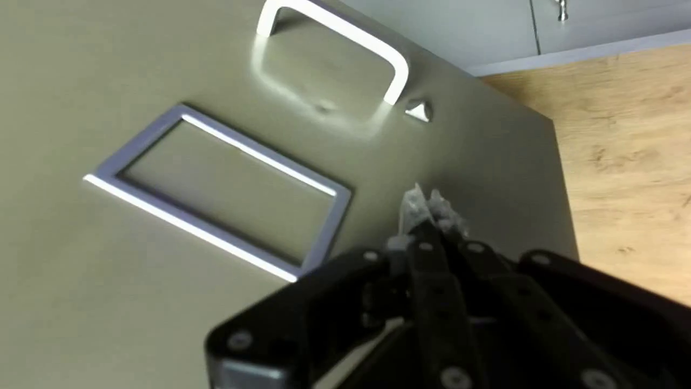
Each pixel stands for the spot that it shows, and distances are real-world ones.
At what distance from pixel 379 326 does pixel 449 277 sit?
0.107 feet

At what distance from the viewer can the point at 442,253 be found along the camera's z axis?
12.3cm

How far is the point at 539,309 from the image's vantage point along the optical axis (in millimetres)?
90

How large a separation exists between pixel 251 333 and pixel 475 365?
0.05 metres

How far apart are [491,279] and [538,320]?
1.8 cm

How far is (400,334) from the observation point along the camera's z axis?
0.301ft

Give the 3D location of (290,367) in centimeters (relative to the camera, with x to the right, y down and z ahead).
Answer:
(-1.2, 3.7, 8.5)

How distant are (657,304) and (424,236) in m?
0.06

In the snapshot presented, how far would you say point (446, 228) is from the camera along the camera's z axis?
14.4cm

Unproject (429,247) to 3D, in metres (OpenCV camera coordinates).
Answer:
(0.026, 0.016, 0.125)

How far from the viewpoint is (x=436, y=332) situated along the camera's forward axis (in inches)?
3.21

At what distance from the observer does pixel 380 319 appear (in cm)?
12.3

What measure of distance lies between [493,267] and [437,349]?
0.05 m

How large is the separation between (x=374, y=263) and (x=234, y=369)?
50 millimetres

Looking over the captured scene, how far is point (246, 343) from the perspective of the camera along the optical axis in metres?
0.09

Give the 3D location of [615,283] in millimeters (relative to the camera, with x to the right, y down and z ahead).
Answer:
(73, 24, 108)

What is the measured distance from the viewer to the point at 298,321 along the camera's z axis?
0.09m

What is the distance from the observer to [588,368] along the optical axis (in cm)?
7.0
